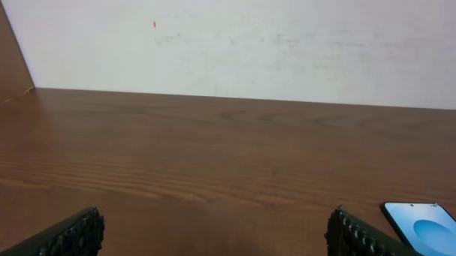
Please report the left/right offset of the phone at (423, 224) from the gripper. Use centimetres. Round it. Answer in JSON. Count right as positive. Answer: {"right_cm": 25}
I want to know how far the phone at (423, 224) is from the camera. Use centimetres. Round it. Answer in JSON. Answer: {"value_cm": 29}
